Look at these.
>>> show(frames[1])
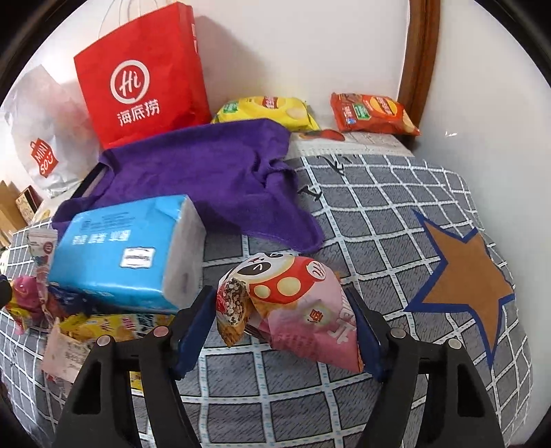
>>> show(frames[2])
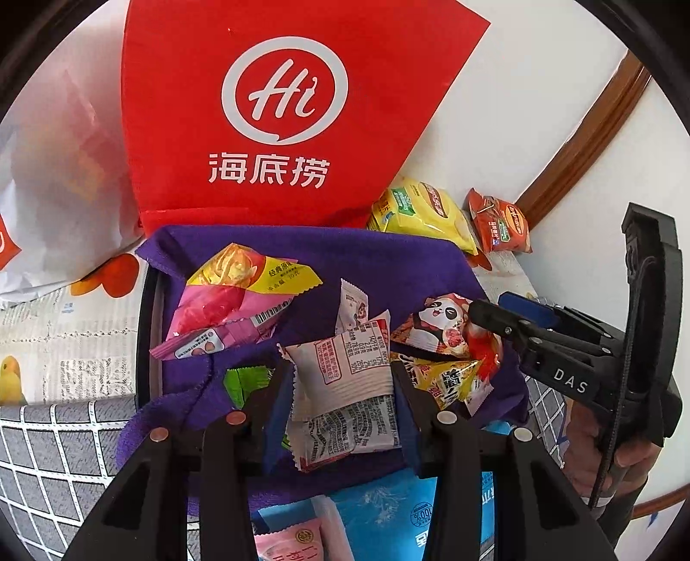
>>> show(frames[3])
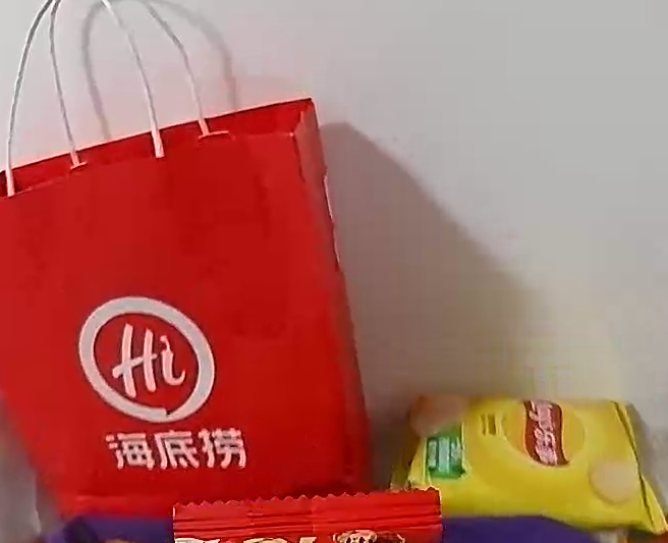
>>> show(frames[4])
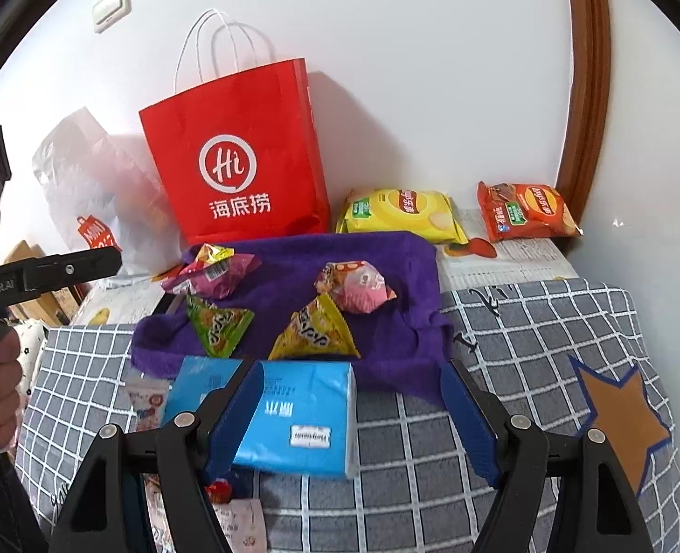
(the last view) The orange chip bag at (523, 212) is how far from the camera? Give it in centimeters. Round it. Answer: about 39 centimeters
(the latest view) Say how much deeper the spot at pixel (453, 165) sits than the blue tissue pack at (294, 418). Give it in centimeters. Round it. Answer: about 26 centimeters
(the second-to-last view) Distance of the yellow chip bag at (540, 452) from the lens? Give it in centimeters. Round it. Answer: about 39 centimeters
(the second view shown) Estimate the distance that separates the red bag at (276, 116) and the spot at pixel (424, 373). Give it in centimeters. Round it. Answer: about 21 centimeters
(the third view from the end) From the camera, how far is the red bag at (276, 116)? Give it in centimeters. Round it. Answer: about 15 centimeters
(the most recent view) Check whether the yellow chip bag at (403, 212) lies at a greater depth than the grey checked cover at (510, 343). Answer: yes
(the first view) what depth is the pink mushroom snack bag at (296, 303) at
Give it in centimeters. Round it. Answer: about 9 centimeters
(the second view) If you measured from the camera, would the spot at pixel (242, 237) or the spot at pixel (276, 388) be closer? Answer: the spot at pixel (276, 388)
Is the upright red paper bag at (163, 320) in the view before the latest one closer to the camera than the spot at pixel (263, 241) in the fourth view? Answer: yes
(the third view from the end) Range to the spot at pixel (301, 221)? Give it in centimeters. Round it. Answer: about 24 centimeters
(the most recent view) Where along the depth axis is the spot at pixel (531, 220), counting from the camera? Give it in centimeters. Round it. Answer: about 38 centimeters
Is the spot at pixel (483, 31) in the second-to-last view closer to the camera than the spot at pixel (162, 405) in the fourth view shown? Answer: no
